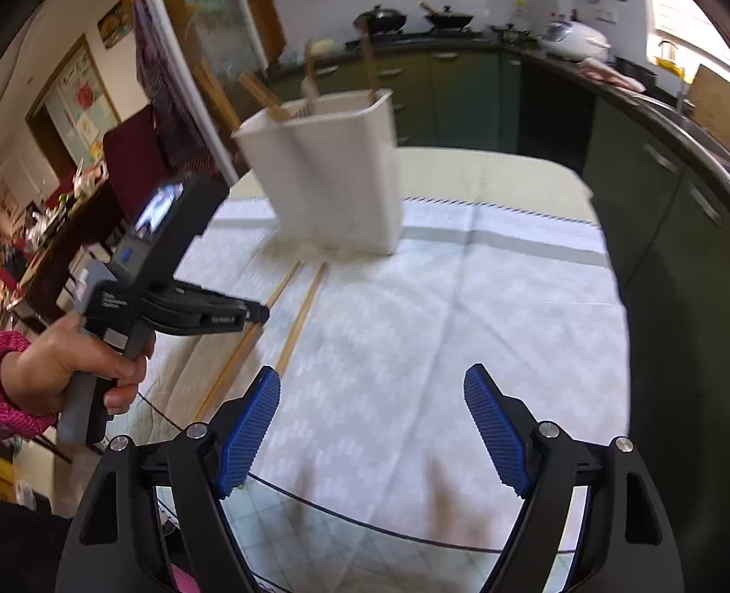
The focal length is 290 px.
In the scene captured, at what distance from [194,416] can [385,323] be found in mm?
207

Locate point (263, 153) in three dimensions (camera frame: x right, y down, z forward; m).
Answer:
(-0.091, -0.129, 0.230)

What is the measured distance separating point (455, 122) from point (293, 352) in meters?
1.712

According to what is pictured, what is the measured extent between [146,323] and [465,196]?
1.157 feet

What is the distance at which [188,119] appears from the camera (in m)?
0.876

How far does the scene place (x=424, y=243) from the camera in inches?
11.90

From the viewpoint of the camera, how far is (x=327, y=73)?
48.67 inches

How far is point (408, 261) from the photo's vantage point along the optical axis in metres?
0.291

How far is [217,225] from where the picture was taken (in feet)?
1.382

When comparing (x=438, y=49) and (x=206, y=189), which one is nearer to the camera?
(x=206, y=189)

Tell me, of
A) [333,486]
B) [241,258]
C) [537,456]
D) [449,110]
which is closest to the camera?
[537,456]

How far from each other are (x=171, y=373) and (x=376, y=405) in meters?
0.232

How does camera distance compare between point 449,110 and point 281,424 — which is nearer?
point 281,424

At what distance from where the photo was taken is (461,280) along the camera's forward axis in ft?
0.869

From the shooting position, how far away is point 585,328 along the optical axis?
20.7cm

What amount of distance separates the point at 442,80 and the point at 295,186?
5.026ft

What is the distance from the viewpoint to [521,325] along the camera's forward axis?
0.224 m

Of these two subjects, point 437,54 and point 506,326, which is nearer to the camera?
point 506,326

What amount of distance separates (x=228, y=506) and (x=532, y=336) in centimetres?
29.5

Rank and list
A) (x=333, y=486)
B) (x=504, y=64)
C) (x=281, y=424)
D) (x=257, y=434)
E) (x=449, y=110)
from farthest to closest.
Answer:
(x=449, y=110) > (x=504, y=64) > (x=281, y=424) > (x=333, y=486) > (x=257, y=434)

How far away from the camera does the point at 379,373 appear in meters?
0.229

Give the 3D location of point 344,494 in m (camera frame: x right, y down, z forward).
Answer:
(-0.015, 0.142, 0.177)

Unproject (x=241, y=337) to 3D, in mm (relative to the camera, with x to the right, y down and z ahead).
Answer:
(-126, 41, 278)
